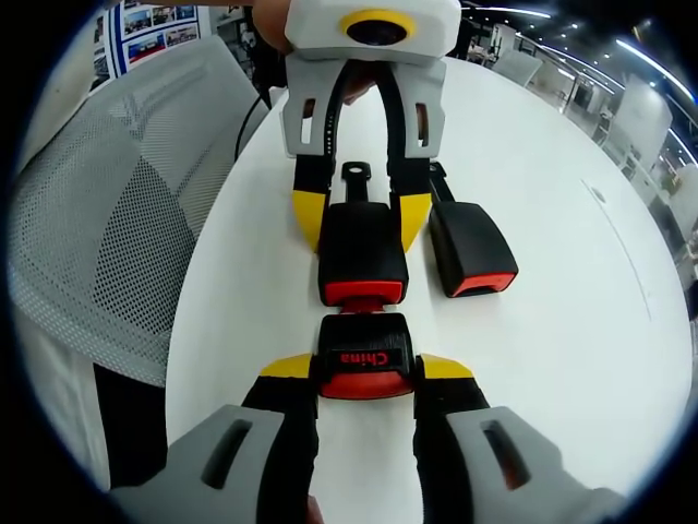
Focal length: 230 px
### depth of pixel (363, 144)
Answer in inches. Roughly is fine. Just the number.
10

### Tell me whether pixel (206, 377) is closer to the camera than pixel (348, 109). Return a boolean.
True

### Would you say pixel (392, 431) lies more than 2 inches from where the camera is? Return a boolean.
True

